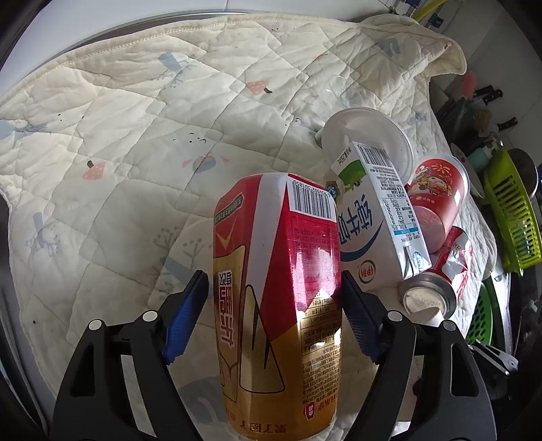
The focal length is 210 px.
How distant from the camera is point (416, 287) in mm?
144

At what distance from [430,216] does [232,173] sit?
0.592ft

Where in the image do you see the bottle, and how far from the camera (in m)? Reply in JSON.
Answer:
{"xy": [278, 288], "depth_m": 0.082}

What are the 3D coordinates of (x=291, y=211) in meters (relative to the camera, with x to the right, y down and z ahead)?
(0.008, -0.003, 0.093)

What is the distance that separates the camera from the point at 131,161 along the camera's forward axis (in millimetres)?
156

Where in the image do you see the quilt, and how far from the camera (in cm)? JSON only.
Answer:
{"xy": [136, 128], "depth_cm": 16.5}

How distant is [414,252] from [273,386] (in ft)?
0.39

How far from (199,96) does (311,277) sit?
0.702 ft

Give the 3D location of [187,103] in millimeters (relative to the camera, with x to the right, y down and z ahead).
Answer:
(-92, -124, 187)

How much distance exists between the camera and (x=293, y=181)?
99mm

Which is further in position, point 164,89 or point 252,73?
point 252,73

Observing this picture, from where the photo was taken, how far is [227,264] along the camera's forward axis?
98mm

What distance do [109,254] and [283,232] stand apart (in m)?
0.13

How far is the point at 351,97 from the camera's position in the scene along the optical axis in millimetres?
278

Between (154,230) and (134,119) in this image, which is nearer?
(154,230)

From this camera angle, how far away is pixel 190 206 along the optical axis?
0.16m

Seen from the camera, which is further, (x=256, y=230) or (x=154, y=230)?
(x=154, y=230)

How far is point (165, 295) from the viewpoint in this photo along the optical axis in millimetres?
124

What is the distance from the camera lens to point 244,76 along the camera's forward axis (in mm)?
211
